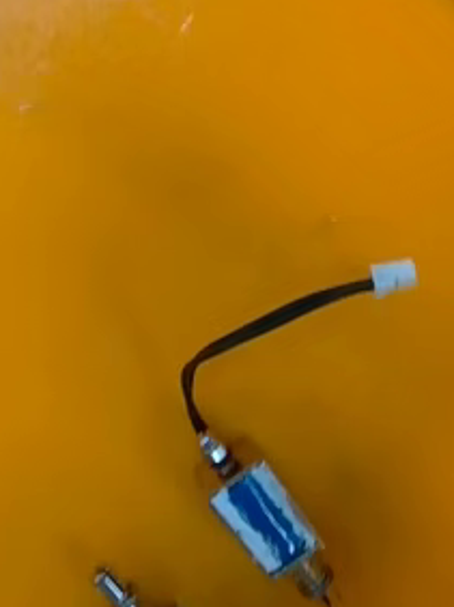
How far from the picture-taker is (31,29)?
6.77 inches

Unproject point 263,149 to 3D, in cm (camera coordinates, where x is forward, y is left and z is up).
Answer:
(18.7, -0.8, 3.3)

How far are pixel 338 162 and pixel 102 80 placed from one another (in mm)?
55

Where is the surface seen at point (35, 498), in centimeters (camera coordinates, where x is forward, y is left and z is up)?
(19.9, 4.6, -4.7)

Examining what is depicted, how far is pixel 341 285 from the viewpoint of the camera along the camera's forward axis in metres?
0.198

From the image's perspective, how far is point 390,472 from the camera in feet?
0.698

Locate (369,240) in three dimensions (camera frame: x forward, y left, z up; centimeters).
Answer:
(19.6, -3.2, 1.4)

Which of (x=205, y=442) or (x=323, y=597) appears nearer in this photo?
(x=205, y=442)

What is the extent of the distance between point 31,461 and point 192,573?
0.051m

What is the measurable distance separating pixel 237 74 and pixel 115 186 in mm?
35

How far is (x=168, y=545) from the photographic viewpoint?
0.684ft

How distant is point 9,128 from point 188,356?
0.064 meters

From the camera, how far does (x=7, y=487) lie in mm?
198

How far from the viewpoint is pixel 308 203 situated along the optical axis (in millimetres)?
191

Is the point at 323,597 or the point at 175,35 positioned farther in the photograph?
the point at 323,597

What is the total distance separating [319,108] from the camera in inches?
7.34

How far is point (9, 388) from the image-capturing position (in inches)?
7.53

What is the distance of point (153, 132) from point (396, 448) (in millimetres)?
97

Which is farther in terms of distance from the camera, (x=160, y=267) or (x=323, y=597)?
(x=323, y=597)

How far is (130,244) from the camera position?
0.614 ft
